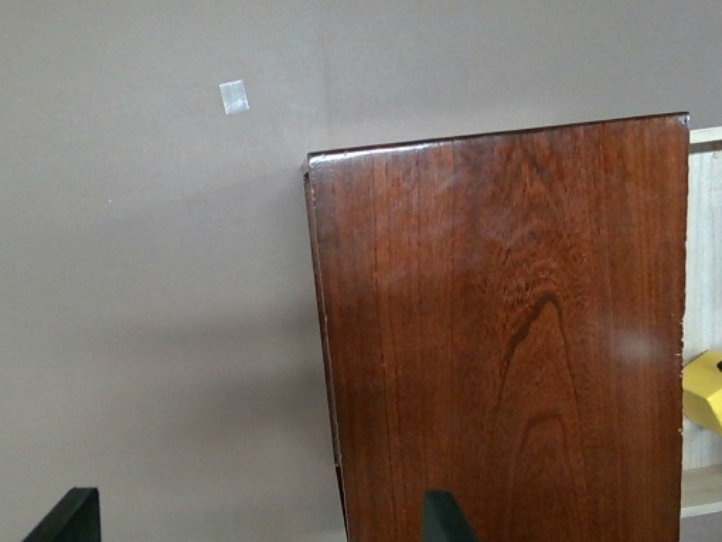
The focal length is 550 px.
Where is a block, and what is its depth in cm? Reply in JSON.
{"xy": [714, 394], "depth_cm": 45.3}
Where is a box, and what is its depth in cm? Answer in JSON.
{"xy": [506, 348], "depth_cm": 38.9}
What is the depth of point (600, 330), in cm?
38.8
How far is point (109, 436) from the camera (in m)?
0.618
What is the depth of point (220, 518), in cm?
63.9
